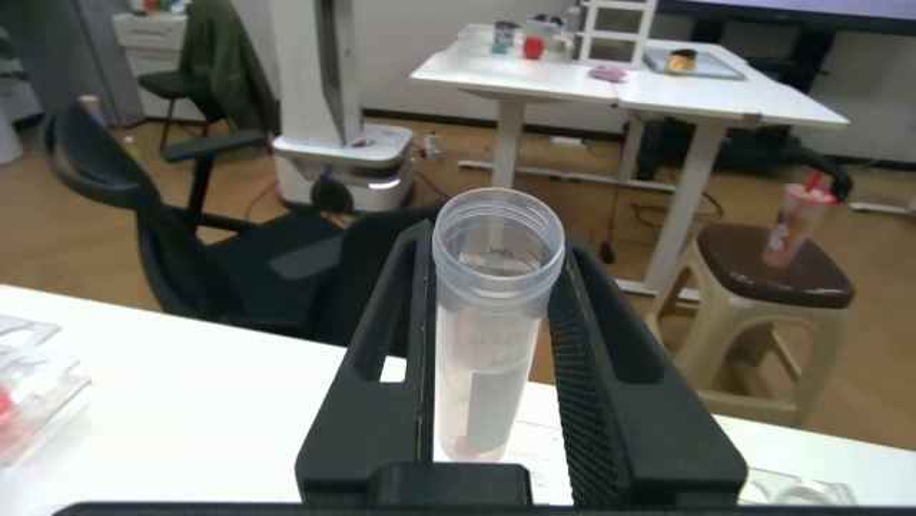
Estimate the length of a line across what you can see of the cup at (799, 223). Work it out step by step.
Physical size ≈ 18.3 cm
Endpoints: (785, 267), (812, 189)
Size in the image = √((812 − 785)² + (267 − 189)²) = 83 px
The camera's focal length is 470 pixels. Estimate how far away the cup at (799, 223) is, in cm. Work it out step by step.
Depth = focal length × physical size / size in the image = 470 × 18.3 / 83 = 103.6 cm
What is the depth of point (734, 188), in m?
2.519
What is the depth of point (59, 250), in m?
1.768
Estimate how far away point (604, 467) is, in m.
0.099
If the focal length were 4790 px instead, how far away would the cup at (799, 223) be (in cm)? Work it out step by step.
Depth = focal length × physical size / size in the image = 4790 × 18.3 / 83 = 1056.1 cm
